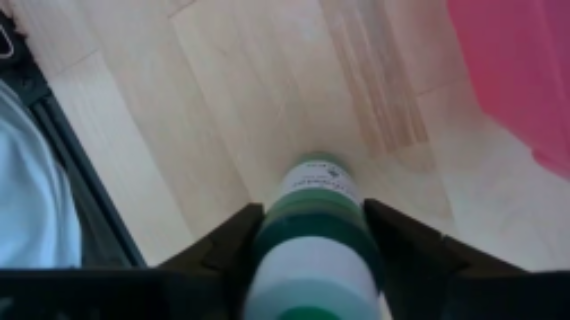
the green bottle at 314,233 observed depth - 72 millimeters.
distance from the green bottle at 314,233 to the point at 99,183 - 176 millimeters.
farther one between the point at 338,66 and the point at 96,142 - The point at 96,142.
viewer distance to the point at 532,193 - 127 millimeters.
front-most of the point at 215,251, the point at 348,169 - The point at 215,251.
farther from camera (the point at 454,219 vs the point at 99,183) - The point at 99,183.
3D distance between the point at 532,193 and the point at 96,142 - 237 millimeters.
